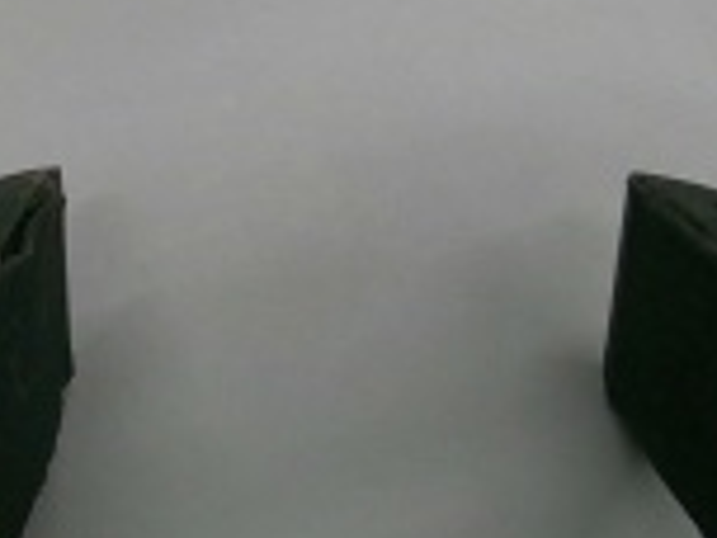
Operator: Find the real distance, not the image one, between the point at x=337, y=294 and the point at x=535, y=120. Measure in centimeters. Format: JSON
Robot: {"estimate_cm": 3.5}
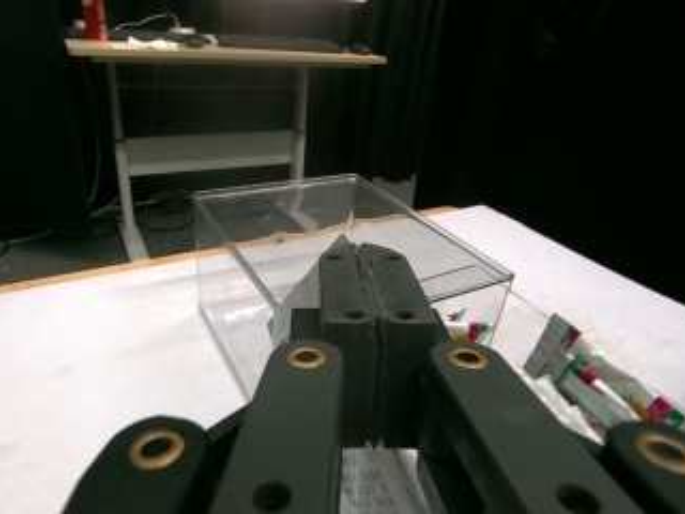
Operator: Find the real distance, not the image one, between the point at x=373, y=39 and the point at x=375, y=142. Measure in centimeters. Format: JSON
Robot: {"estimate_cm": 49.1}
